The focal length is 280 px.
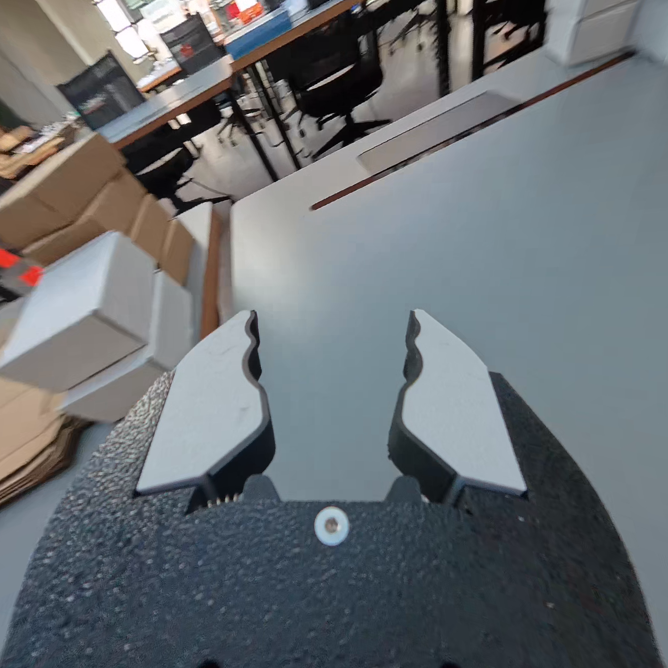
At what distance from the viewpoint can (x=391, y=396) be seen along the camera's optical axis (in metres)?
0.24

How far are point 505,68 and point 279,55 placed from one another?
1.21 metres

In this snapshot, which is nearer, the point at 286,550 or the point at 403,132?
the point at 286,550

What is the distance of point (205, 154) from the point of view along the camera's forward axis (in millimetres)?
3527

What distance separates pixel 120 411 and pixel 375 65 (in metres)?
2.16

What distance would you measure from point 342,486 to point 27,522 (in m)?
0.32

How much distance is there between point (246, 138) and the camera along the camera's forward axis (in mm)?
3328

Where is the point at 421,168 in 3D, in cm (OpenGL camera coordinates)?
(13.3, 25.2, -42.8)

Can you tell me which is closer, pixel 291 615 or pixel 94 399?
pixel 291 615

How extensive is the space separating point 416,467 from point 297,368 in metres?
0.23

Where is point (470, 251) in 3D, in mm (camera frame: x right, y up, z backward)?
(149, 90, -305)

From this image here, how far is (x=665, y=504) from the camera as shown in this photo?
0.509ft

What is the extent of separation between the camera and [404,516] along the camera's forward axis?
0.165ft

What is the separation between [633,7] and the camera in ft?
1.27

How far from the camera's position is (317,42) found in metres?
1.29

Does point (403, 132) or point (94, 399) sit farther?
point (403, 132)

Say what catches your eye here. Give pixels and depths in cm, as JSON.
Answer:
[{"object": "bare grey table", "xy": [470, 271], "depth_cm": 29.0}]

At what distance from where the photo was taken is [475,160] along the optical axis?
0.39m
